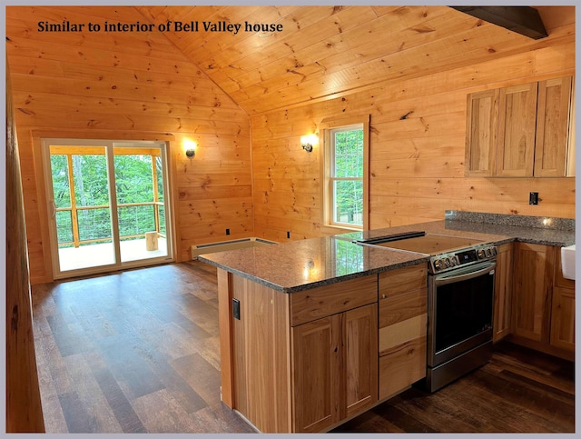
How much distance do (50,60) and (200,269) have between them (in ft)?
10.9

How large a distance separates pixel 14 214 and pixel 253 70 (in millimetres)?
5254

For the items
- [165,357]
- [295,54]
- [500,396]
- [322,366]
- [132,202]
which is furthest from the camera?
[132,202]

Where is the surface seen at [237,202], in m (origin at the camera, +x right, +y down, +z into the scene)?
(-0.91, -0.29, 6.98)

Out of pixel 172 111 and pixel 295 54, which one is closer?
pixel 295 54

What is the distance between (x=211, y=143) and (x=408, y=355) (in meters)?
5.03

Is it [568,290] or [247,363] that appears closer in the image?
[247,363]

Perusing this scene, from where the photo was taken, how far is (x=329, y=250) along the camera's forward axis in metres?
2.65

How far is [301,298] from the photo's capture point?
6.21 feet

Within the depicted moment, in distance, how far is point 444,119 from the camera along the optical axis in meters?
4.09

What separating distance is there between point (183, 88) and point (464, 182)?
4.27 metres

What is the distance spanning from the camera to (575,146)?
2865 mm

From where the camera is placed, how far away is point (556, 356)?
2.97m

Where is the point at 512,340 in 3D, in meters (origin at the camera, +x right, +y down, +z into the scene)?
(1.75, 0.95, 3.24)

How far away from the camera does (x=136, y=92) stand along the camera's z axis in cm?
582

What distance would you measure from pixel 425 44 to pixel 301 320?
9.87 ft

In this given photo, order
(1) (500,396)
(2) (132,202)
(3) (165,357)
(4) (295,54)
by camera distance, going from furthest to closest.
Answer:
(2) (132,202) → (4) (295,54) → (3) (165,357) → (1) (500,396)

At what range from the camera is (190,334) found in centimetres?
353

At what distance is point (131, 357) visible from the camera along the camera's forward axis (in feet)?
10.3

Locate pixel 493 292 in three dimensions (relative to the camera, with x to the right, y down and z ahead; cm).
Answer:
(145, 52, 293)

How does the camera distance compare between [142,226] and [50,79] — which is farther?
[142,226]

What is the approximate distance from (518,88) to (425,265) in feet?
5.81

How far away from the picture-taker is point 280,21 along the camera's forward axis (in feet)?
13.9
